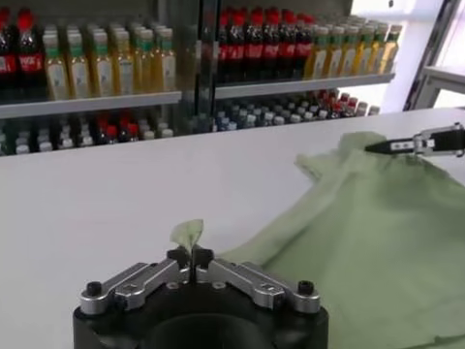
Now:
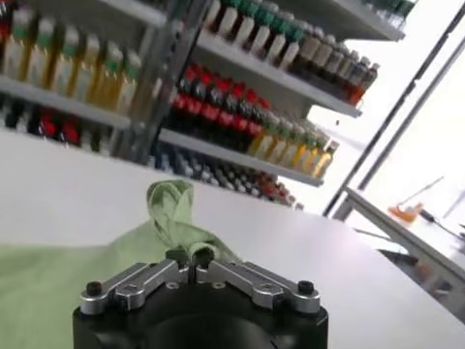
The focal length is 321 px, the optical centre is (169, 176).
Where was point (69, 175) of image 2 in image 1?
[181, 167]
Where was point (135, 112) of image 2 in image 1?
[182, 82]
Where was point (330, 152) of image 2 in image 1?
[393, 39]
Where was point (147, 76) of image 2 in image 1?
[178, 40]
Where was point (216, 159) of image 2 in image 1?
[271, 96]
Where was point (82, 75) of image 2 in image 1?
[122, 67]
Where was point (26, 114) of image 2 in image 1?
[85, 127]
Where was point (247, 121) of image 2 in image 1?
[294, 45]
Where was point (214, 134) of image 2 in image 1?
[264, 72]
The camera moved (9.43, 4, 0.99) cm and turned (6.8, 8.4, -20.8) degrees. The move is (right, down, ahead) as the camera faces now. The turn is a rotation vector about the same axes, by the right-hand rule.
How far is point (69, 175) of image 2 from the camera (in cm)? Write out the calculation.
Match in image 1: (181, 167)
Lens distortion: small
Corrected for the turn = (181, 167) rotated by (-6.8, -8.4, 20.8) degrees = (130, 201)
Disparity in x = 130 - 69 = 61 px
Pixels from centre = 130 - 169 = -39 px
Depth = (focal length · move right - pixels from centre · move ahead) / disparity = (321 · 9.43 - (-39) · 0.99) / 61 = (3027.03 - (-38.61)) / 61 = 3065.64 / 61 = 50.3 cm
